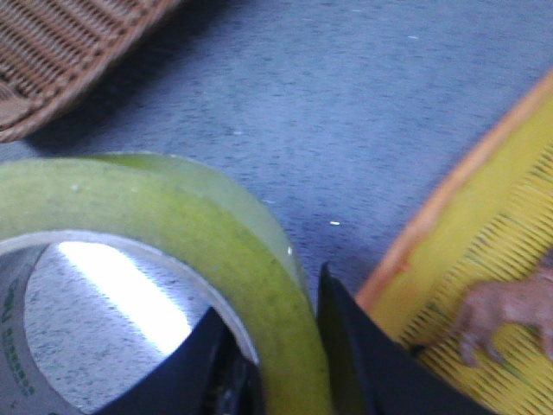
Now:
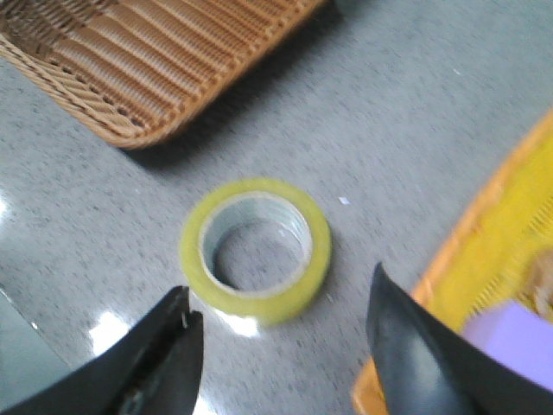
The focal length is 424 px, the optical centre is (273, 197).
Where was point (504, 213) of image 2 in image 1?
[436, 240]
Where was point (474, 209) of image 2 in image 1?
[399, 243]
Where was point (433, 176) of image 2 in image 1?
[372, 176]
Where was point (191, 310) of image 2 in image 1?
on the gripper
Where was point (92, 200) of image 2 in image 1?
out of view
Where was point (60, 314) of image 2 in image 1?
out of view
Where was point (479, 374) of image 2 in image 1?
on the gripper
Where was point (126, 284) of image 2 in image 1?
hidden
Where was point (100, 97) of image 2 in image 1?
out of view
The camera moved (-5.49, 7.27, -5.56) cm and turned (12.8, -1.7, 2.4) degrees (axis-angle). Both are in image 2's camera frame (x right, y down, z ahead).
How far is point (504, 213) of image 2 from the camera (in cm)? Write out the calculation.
Same point in image 1: (436, 240)
Lens distortion: small
Corrected for the turn = (436, 240) rotated by (-12.8, 1.7, -2.4) degrees = (463, 333)
Shift in y = 333 − 213 = 120 px
Pixels from centre = 333 − 197 = 136 px
Depth = (focal length × move down − pixels from centre × move ahead) ÷ shift = (424 × 7.27 − 136 × (-5.56)) ÷ 120 = (3082.48 − (-756.16)) ÷ 120 = 3838.64 ÷ 120 = 32.0 cm
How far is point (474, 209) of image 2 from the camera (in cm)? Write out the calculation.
Same point in image 1: (399, 243)
Lens distortion: small
Corrected for the turn = (399, 243) rotated by (-12.8, 1.7, -2.4) degrees = (424, 338)
Shift in y = 338 − 209 = 129 px
Pixels from centre = 338 − 197 = 141 px
Depth = (focal length × move down − pixels from centre × move ahead) ÷ shift = (424 × 7.27 − 141 × (-5.56)) ÷ 129 = (3082.48 − (-783.96)) ÷ 129 = 3866.44 ÷ 129 = 30.0 cm
